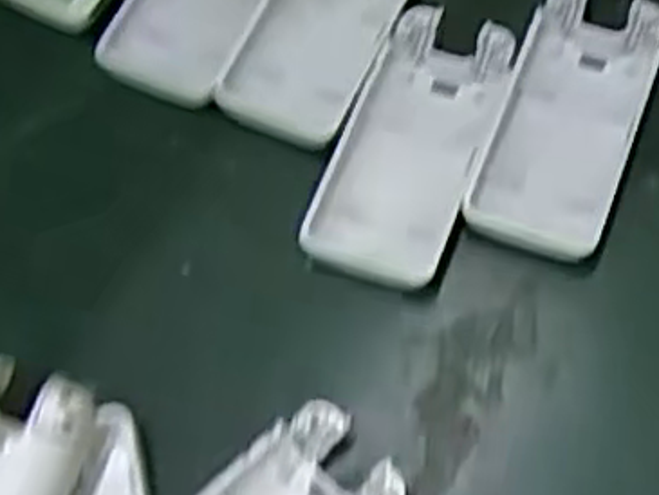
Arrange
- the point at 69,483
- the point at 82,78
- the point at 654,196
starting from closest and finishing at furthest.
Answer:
the point at 69,483 → the point at 654,196 → the point at 82,78

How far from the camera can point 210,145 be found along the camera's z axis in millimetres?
399

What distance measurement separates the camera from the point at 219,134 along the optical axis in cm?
39.9

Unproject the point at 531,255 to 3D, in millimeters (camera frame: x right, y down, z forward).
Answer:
(65, 3, 373)

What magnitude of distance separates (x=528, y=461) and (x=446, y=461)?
25mm

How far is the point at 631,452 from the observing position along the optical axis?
1.145 feet

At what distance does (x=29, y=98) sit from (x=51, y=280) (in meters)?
0.067

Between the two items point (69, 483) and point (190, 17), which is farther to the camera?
point (190, 17)

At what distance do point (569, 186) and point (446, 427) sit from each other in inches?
3.46

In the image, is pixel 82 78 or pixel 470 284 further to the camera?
pixel 82 78

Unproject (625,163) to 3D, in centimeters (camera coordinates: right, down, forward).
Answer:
(9.7, -2.8, 38.0)

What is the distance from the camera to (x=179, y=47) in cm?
40.8

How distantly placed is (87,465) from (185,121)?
0.388 ft

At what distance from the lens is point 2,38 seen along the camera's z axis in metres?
0.425

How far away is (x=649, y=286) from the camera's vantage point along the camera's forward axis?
0.367 m

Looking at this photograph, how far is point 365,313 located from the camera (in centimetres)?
38.5

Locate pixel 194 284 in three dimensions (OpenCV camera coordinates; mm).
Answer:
(-43, 12, 387)

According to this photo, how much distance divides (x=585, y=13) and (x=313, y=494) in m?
0.182

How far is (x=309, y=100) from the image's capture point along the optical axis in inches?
15.64

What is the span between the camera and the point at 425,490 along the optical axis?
0.352 meters

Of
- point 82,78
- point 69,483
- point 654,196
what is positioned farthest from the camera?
point 82,78

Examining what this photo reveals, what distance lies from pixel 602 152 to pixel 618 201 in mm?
18
